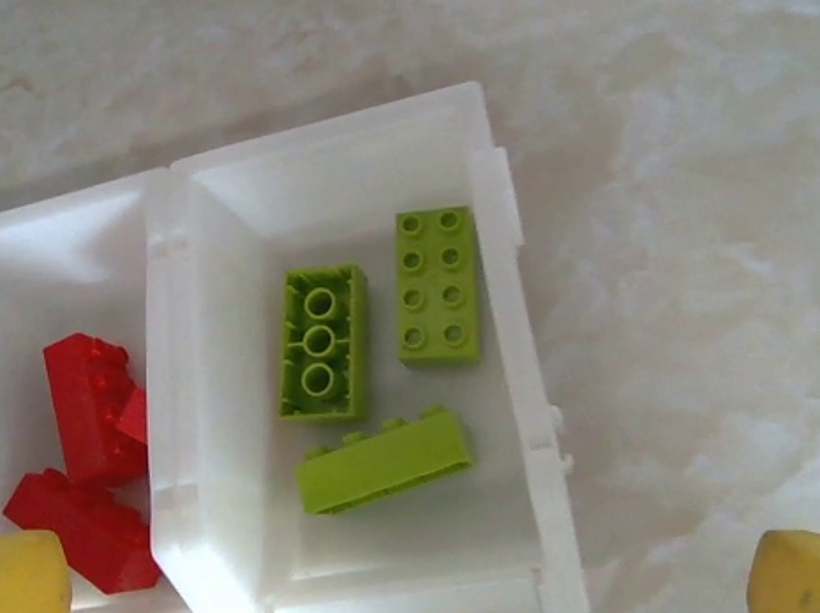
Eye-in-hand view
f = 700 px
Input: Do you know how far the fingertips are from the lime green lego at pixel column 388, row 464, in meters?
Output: 0.161 m
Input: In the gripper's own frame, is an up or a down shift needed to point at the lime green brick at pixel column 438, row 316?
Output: down
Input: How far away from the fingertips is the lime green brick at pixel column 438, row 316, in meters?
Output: 0.187 m
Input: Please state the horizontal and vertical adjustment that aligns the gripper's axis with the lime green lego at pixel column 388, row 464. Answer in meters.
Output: left by 0.006 m, down by 0.090 m
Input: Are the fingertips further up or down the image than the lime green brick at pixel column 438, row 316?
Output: down
